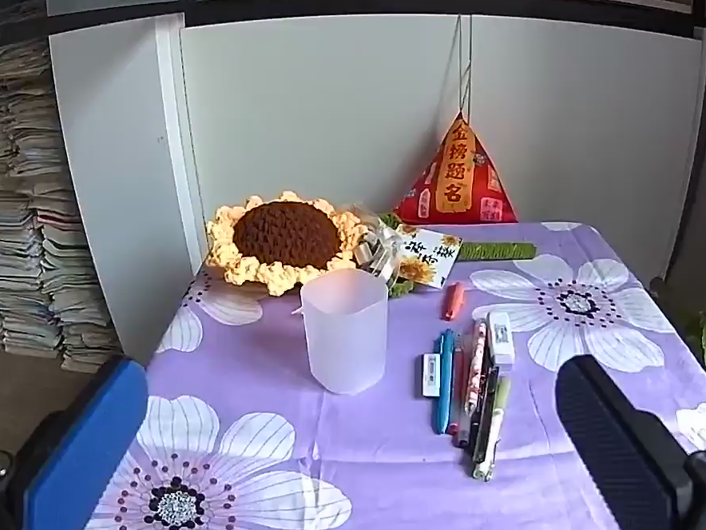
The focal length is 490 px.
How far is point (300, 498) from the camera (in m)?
0.33
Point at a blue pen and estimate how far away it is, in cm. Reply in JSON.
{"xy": [446, 340], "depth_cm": 49.0}
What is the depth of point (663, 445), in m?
0.07
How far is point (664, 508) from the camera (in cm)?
5.9
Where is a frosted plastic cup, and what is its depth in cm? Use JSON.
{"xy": [357, 355], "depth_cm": 42.0}
